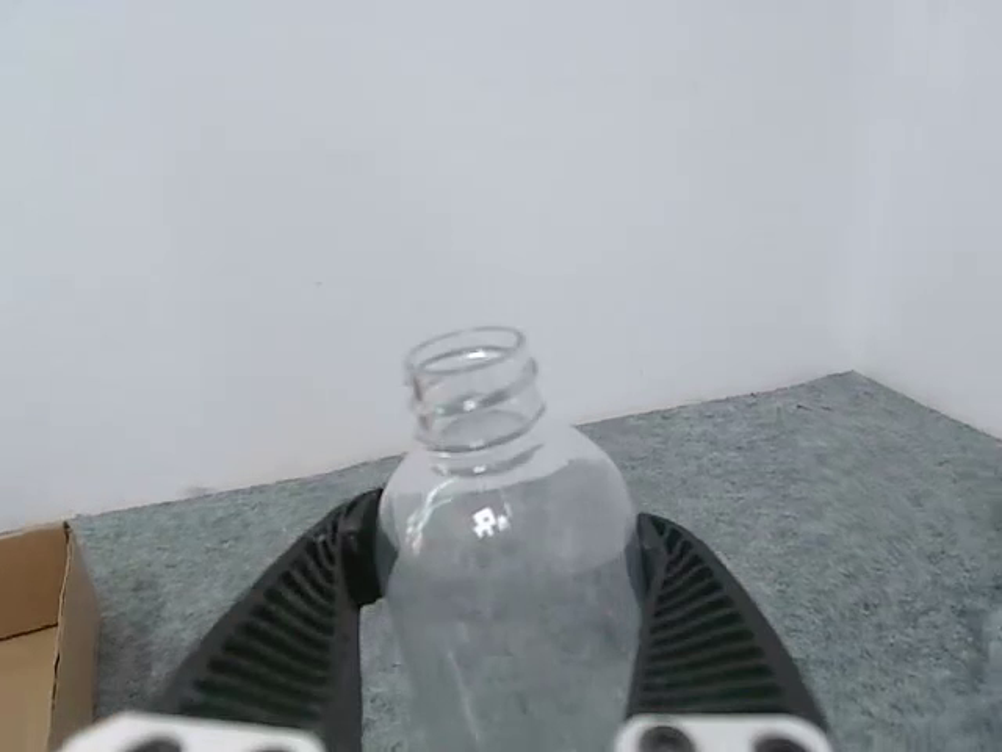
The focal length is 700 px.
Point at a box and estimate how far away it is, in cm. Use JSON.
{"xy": [43, 641], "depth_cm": 38.0}
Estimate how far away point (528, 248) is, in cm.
54.1
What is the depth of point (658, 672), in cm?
8.8
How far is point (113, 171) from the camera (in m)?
0.423
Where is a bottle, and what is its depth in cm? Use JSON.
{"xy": [509, 555], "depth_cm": 10.6}
